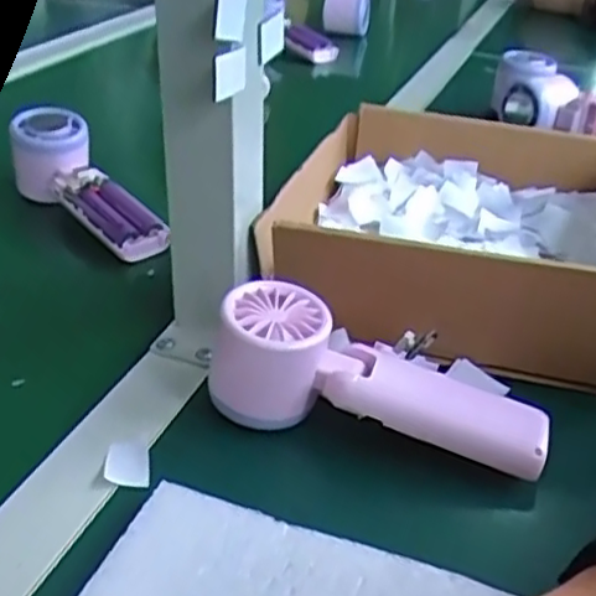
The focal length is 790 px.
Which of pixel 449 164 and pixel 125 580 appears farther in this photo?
pixel 449 164

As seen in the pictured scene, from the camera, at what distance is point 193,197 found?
0.419 m

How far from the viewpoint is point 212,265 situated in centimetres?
43.7

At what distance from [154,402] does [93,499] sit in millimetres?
71

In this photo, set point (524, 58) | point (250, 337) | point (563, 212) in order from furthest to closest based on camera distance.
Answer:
point (524, 58), point (563, 212), point (250, 337)

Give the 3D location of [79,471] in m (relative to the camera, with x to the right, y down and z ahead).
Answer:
(-0.101, 0.080, 0.363)

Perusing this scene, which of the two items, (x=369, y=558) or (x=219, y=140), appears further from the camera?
(x=219, y=140)

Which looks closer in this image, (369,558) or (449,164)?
(369,558)

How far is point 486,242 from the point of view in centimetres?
51.7

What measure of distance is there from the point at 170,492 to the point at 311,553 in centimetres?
6.6

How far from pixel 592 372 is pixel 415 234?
14.6cm

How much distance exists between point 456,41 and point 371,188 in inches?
18.25

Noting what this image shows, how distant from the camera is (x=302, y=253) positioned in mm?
424

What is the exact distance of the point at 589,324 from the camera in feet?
1.337

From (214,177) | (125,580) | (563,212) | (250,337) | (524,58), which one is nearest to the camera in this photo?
(125,580)

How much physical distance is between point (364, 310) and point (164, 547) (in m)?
0.179

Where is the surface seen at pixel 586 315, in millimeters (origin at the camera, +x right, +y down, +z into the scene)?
(149, 9, 405)

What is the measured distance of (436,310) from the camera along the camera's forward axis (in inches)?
16.41

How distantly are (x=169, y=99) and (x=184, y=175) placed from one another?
41 millimetres

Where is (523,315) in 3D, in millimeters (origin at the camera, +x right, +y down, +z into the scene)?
(118, 9, 410)

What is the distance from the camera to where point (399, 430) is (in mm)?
367

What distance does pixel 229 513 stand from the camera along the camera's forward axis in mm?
330

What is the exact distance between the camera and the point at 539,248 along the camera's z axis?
1.708 feet
